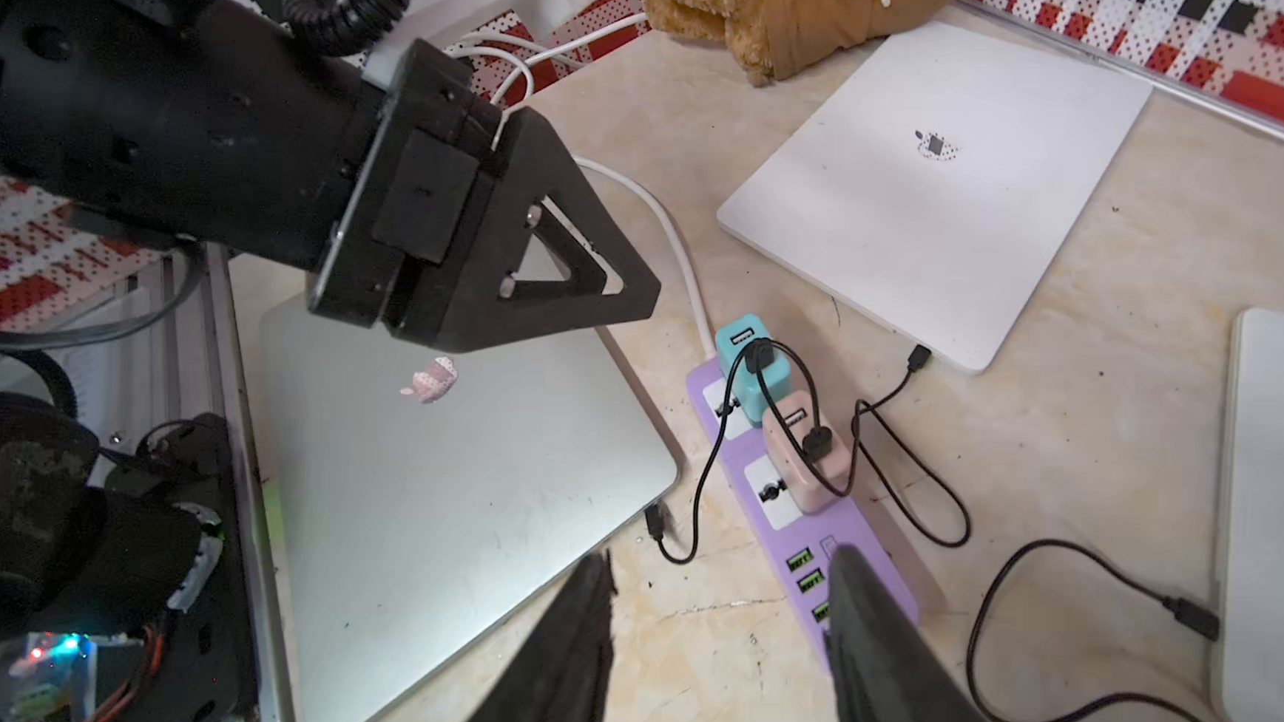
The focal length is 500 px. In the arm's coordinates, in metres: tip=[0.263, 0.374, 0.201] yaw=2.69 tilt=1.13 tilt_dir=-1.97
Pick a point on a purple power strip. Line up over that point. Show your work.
Purple power strip: at (799, 537)
Where the gripper would land: (758, 676)
Offset right in the picture ~ 0.024 m
Offset up in the picture ~ 0.051 m
Picture right, in the arm's axes = (cos(yaw), sin(yaw)) = (cos(2.69), sin(2.69)) = (-0.900, 0.436)
Picture up, in the arm's axes = (-sin(yaw), cos(yaw)) = (-0.436, -0.900)
Move = offset right * picture right + offset up * picture up = 0.024 * (-0.900, 0.436) + 0.051 * (-0.436, -0.900) = (-0.044, -0.035) m
Goal = tip + move = (0.263, 0.374) + (-0.044, -0.035) = (0.219, 0.339) m
Length of the move = sqrt((-0.044)**2 + (-0.035)**2) = 0.056 m
Lined up already (within 0.02 m)? 0.056 >= 0.02, so no
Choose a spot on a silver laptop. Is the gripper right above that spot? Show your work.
Silver laptop: at (450, 485)
Where the gripper would land: (758, 676)
Offset right in the picture ~ -0.179 m
Offset up in the picture ~ 0.088 m
Picture right, in the arm's axes = (cos(yaw), sin(yaw)) = (cos(2.69), sin(2.69)) = (-0.900, 0.436)
Picture up, in the arm's axes = (-sin(yaw), cos(yaw)) = (-0.436, -0.900)
Move = offset right * picture right + offset up * picture up = -0.179 * (-0.900, 0.436) + 0.088 * (-0.436, -0.900) = (0.123, -0.157) m
Goal = tip + move = (0.263, 0.374) + (0.123, -0.157) = (0.386, 0.217) m
Length of the move = sqrt(0.123**2 + (-0.157)**2) = 0.199 m
Lined up (within 0.02 m)? 0.199 >= 0.02, so no
